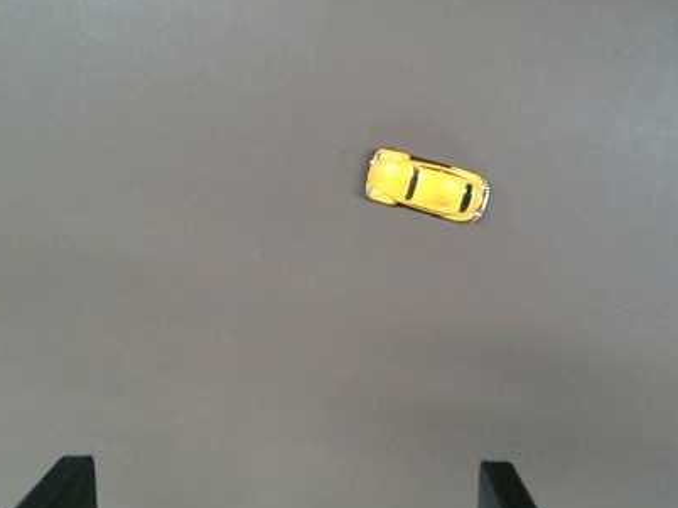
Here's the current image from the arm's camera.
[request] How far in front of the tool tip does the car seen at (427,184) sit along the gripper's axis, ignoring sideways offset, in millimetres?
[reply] 416mm
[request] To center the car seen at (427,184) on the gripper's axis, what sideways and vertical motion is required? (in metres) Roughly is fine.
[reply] Right 0.09m / up 0.06m
